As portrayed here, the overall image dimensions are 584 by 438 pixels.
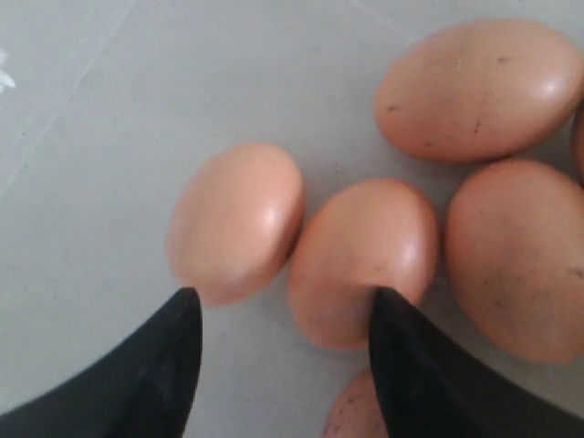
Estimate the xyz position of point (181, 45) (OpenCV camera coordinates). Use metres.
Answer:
(-0.047, -0.066, 0.194)

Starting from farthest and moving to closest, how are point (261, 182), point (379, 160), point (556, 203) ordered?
point (379, 160)
point (261, 182)
point (556, 203)

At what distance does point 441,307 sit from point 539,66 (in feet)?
0.27

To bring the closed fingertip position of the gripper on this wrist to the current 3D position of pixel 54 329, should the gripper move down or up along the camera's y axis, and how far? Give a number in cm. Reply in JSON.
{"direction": "down", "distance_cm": 2.6}

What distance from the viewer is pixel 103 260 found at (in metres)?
0.20

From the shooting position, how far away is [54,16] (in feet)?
0.67

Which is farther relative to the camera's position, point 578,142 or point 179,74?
point 179,74

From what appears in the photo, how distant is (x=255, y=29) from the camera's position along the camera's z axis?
0.606 feet

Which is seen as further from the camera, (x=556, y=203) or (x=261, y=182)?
(x=261, y=182)

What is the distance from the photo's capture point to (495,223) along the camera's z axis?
11.6 centimetres

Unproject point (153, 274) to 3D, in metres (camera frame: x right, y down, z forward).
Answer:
(-0.057, 0.031, 0.189)

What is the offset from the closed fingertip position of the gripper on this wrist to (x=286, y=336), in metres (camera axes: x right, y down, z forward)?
(-0.001, 0.020, 0.051)

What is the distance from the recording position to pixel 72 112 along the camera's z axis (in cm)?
20.6

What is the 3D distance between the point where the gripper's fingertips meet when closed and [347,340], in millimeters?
19

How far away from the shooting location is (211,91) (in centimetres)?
18.8

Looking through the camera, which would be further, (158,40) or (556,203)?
(158,40)

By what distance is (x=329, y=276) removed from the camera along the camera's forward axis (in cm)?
12.3

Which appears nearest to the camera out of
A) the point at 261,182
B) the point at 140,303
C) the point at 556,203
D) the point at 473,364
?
the point at 473,364

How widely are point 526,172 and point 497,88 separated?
0.02 metres

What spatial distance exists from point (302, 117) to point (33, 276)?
0.466 feet

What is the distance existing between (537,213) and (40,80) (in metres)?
0.21

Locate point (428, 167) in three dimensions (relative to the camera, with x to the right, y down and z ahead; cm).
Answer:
(4.9, -1.2, 16.0)

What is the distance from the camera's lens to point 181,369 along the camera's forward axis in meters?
0.10

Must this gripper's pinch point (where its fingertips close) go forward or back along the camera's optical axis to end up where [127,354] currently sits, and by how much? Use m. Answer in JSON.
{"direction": "back", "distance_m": 0.037}

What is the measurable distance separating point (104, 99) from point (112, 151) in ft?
0.08

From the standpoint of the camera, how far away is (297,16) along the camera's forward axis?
0.590 ft

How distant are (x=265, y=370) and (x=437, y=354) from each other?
102 millimetres
